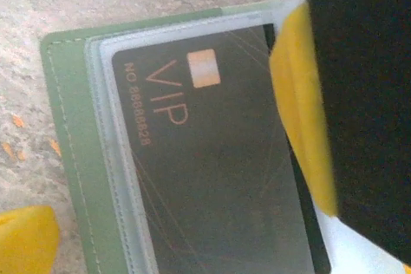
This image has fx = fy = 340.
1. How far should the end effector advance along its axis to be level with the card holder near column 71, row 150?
About 0.021 metres.
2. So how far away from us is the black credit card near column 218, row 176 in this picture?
About 0.105 metres.
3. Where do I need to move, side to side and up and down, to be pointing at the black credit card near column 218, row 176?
Left 0.003 metres, up 0.005 metres.
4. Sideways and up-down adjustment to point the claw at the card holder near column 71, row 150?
Left 0.050 metres, up 0.010 metres.
